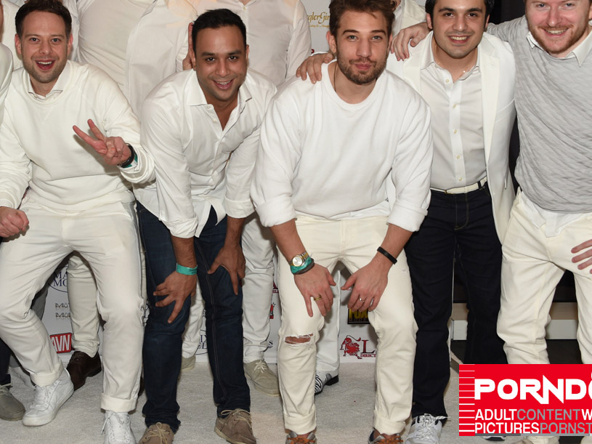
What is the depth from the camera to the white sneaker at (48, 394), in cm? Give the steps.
Edge pixels: (66, 370), (25, 425)
Actual span across the view ≈ 24.5 cm
Span in pixels = √((66 - 25)² + (425 - 370)²) = 69 px
Focal length ≈ 880 px
Distance from the camera = focal length × actual span / span in pixels = 880 × 24.5 / 69 = 312.5 cm
